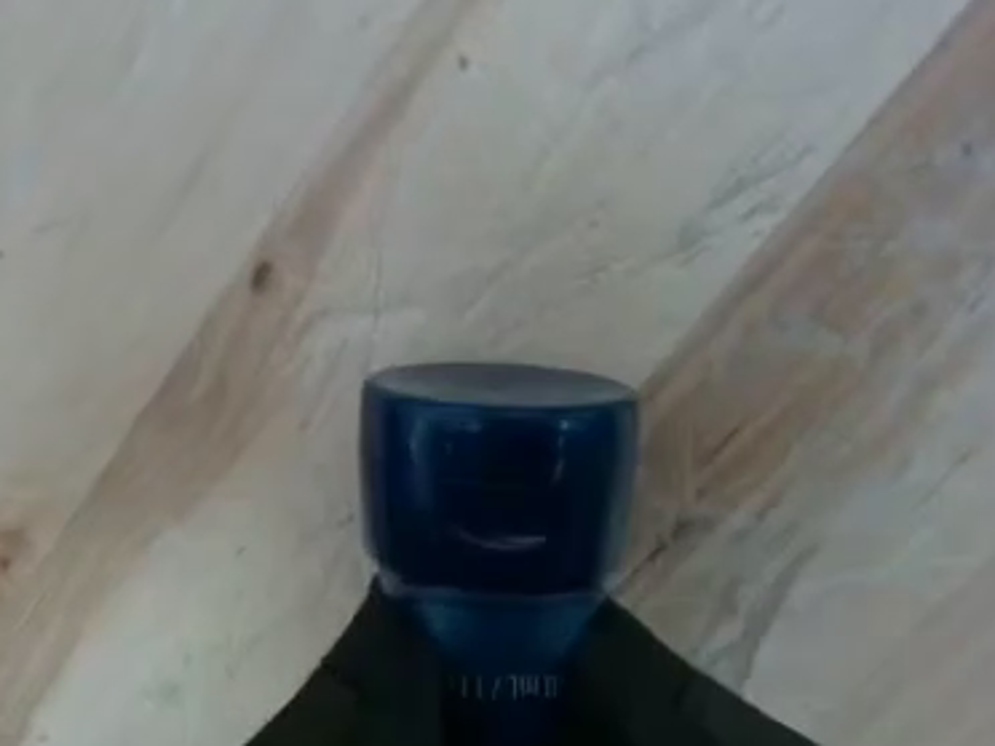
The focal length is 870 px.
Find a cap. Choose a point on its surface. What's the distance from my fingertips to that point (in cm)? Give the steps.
Where the fingertips would meet: at (483, 593), depth ≈ 11.0 cm
Cap: at (493, 437), depth ≈ 7.6 cm
Forward = object depth - fingertip depth = 7.6 - 11.0 = -3.4 cm
Right of the fingertips ≈ -0.2 cm
Down from the fingertips ≈ -1.9 cm
Total distance = √(forward² + right² + down²) = √((-3.4)² + (-0.2)² + (-1.9)²) = 3.9 cm
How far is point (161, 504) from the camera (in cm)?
10.7
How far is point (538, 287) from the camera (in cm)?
9.4
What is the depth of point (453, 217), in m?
0.093
